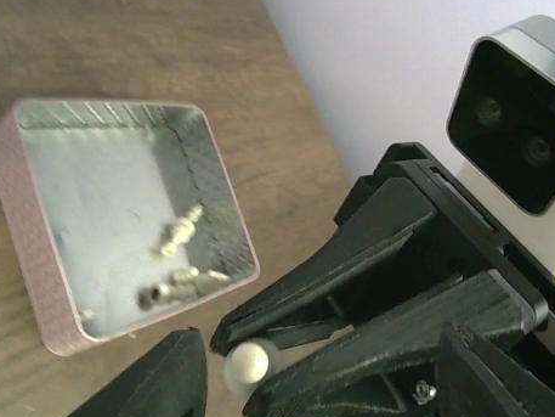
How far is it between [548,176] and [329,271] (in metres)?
0.066

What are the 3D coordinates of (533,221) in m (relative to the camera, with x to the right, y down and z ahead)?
(0.087, 0.005, 0.155)

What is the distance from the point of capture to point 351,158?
29.77 inches

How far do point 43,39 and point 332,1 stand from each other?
0.436 metres

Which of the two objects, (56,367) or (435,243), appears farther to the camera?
(56,367)

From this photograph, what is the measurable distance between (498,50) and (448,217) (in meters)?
0.056

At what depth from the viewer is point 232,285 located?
43.0 cm

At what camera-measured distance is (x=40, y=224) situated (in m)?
0.319

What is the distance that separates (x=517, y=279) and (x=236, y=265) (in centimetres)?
33.2

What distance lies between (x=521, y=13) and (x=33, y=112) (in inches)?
22.13

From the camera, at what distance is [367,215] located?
15.0 centimetres

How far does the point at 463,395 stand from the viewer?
7.4 centimetres

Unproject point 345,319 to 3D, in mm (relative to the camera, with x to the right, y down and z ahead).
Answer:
(25, 41, 178)

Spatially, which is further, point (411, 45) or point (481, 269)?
point (411, 45)

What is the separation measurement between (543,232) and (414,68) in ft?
1.842

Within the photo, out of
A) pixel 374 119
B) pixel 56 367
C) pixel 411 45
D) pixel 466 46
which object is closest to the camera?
pixel 56 367

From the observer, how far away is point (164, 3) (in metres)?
0.544

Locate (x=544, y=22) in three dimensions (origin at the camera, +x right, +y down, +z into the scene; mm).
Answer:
(74, -51, 122)

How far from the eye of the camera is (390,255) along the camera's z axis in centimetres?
15.2

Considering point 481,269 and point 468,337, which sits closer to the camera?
point 468,337

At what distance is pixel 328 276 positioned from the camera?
13.8 cm

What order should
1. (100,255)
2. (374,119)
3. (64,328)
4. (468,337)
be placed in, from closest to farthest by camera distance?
(468,337), (64,328), (100,255), (374,119)

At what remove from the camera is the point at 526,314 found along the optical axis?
5.18 inches
